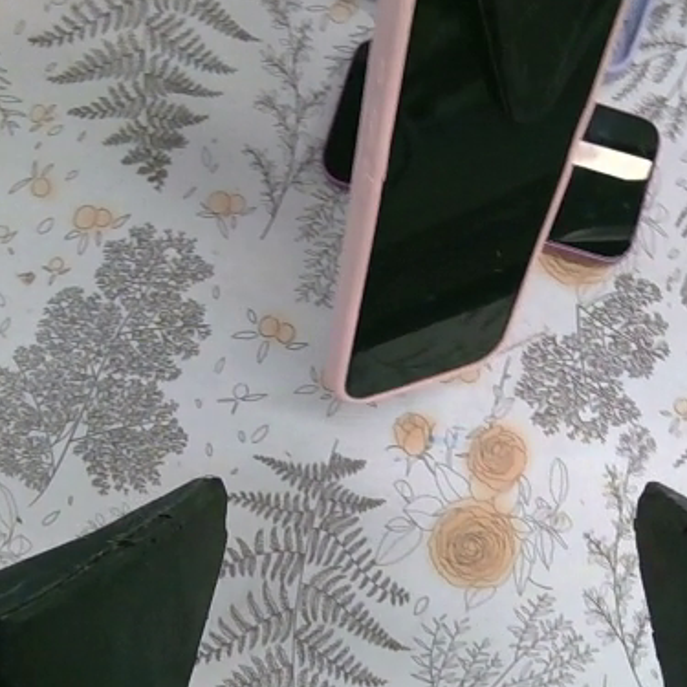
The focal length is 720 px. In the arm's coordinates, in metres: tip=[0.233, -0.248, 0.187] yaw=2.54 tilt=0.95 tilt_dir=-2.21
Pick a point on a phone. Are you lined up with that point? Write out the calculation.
Phone: at (451, 217)
Where the gripper would land, going straight down: (409, 482)
Offset right in the image ≈ 0.009 m
Offset up in the image ≈ 0.080 m
Image right, in the arm's axes = (cos(yaw), sin(yaw)) = (cos(2.54), sin(2.54)) = (-0.824, 0.566)
Image up, in the arm's axes = (-sin(yaw), cos(yaw)) = (-0.566, -0.824)
Move = offset right × image right + offset up × image up = 0.009 × (-0.824, 0.566) + 0.080 × (-0.566, -0.824) = (-0.053, -0.061) m
New position = tip + move = (0.233, -0.248) + (-0.053, -0.061) = (0.180, -0.309) m
Distance to move = √((-0.053)² + (-0.061)²) = 0.081 m
Lined up (within 0.02 m)? 0.081 ≥ 0.02, so no
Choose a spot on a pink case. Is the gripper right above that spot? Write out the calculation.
Pink case: at (361, 237)
Where the gripper would land, going straight down: (409, 482)
Offset right in the image ≈ -0.016 m
Offset up in the image ≈ 0.070 m
Image right, in the arm's axes = (cos(yaw), sin(yaw)) = (cos(2.54), sin(2.54)) = (-0.824, 0.566)
Image up, in the arm's axes = (-sin(yaw), cos(yaw)) = (-0.566, -0.824)
Move = offset right × image right + offset up × image up = -0.016 × (-0.824, 0.566) + 0.070 × (-0.566, -0.824) = (-0.026, -0.067) m
New position = tip + move = (0.233, -0.248) + (-0.026, -0.067) = (0.207, -0.315) m
Distance to move = √((-0.026)² + (-0.067)²) = 0.072 m
Lined up (within 0.02 m)? 0.072 ≥ 0.02, so no
